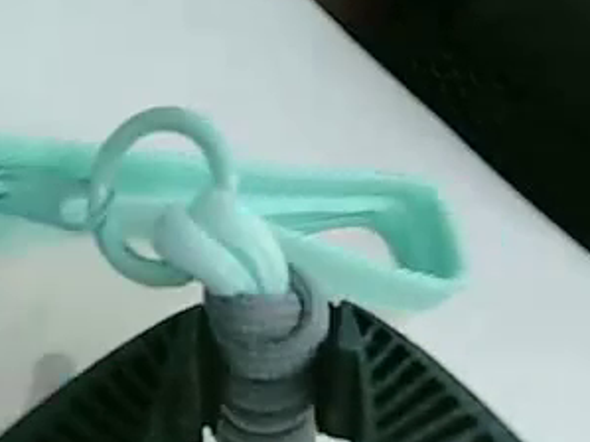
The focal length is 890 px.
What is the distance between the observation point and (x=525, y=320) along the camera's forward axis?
46.4cm

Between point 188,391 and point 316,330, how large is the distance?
2.2 cm

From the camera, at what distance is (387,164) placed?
0.490 m

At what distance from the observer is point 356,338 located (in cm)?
12.9

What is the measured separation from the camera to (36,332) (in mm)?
363

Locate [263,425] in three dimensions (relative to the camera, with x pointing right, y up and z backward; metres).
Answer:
(-0.004, -0.029, -0.126)

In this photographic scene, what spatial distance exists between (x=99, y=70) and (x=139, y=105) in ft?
0.093

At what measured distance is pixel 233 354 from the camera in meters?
0.119

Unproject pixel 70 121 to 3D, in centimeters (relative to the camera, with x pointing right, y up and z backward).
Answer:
(-10.8, 4.8, -42.8)

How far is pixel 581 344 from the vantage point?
0.468 metres

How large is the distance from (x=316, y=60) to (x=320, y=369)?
40.5cm

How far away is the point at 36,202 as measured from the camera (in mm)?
145

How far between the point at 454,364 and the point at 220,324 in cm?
33.0

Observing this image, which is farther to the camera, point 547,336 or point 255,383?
point 547,336

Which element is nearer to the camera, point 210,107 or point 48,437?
point 48,437

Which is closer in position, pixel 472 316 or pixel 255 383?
pixel 255 383

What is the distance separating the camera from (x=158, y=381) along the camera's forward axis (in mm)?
114
